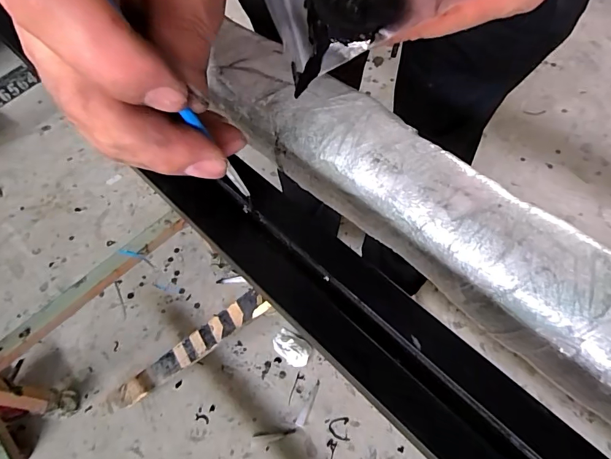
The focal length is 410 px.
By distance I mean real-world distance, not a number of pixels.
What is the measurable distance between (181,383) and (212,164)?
0.883m

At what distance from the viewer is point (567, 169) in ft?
3.746

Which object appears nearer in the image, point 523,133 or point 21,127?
point 523,133

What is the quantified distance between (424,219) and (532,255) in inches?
2.03

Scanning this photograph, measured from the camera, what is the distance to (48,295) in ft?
3.480

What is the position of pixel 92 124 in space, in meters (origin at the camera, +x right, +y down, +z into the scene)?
(-0.071, -0.035, 0.136)

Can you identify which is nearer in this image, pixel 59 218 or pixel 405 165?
pixel 405 165

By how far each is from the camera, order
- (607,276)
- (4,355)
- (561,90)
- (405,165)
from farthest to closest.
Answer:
1. (561,90)
2. (4,355)
3. (405,165)
4. (607,276)

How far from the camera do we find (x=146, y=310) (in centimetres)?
101.3

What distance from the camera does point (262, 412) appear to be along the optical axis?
0.875 m

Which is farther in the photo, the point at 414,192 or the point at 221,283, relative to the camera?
the point at 221,283

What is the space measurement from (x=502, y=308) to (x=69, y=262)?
1162 millimetres

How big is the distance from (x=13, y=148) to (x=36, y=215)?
30.5 cm

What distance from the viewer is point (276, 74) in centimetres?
26.1

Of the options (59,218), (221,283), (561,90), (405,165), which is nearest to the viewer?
(405,165)

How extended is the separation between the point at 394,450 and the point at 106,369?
0.670m

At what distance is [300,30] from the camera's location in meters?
0.198

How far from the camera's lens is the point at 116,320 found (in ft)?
3.317

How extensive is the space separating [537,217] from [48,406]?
3.184 ft

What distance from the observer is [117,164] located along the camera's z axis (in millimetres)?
1240

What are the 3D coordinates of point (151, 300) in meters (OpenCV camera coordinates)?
(-0.388, 0.181, 1.026)

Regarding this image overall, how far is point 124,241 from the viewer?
1.125m

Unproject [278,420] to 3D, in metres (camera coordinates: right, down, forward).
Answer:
(-0.058, 0.406, 0.865)
